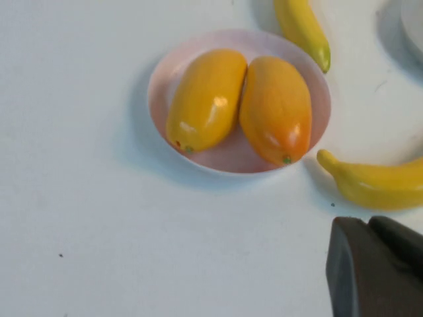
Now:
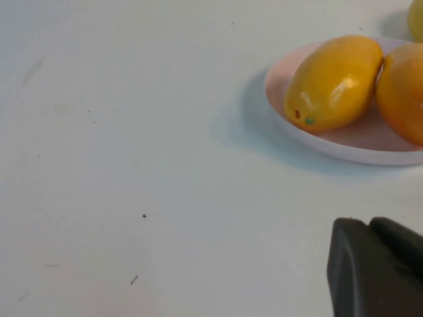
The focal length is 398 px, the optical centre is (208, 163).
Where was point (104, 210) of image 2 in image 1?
[23, 252]
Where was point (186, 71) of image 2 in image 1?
[72, 76]
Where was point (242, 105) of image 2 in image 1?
[133, 117]
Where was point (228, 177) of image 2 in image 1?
[128, 203]
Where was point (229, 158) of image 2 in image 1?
[127, 182]
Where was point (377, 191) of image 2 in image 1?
[245, 201]
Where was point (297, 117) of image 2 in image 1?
[179, 146]
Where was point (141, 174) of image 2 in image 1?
[50, 209]
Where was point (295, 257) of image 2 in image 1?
[187, 272]
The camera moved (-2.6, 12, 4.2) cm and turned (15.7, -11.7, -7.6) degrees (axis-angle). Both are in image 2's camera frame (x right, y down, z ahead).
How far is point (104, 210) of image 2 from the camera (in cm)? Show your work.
Match in image 1: (23, 252)
Lens distortion: small
With the camera's turn undone = (23, 252) rotated by (-15.7, 11.7, 7.6) degrees = (85, 343)
Disparity in y = 343 - 210 = 133 px
Pixels from centre = 343 - 163 = 180 px
Depth = (focal length * move down - pixels from centre * move ahead) / disparity = (398 * 12 - 180 * 4.2) / 133 = (4776 - 756) / 133 = 4020 / 133 = 30.2 cm
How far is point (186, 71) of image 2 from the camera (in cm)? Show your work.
Match in image 1: (72, 76)
Lens distortion: small
With the camera's turn undone = (72, 76) rotated by (-15.7, 11.7, 7.6) degrees = (165, 177)
Disparity in y = 177 - 71 = 106 px
Pixels from centre = 177 - 163 = 14 px
Depth = (focal length * move down - pixels from centre * move ahead) / disparity = (398 * 12 - 14 * 4.2) / 106 = (4776 - 58.8) / 106 = 4717.2 / 106 = 44.5 cm
